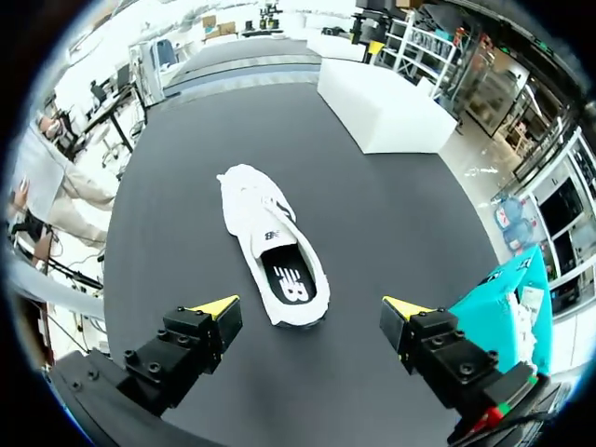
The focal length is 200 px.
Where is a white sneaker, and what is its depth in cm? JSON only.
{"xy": [284, 264], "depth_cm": 26.9}
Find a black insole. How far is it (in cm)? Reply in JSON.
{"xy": [291, 281], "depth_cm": 25.9}
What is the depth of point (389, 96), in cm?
35.9
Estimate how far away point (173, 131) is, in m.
0.437
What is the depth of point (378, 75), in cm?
45.0
